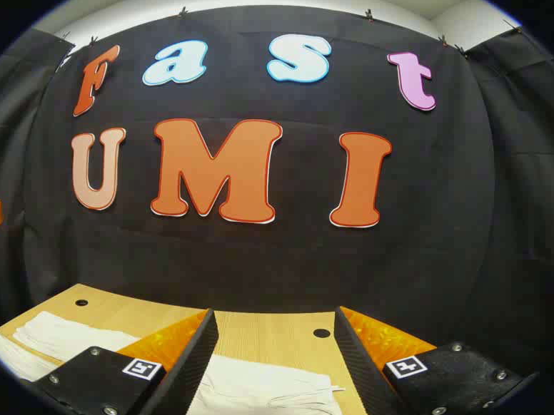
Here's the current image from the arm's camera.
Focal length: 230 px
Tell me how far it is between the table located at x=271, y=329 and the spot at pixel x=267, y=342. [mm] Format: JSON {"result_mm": 67}
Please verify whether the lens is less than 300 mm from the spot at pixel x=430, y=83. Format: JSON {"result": false}
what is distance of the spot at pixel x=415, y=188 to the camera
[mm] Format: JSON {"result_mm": 555}
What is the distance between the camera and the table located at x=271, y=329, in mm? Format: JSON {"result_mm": 577}
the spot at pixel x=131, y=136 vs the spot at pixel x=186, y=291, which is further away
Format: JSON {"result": "spot at pixel x=186, y=291"}
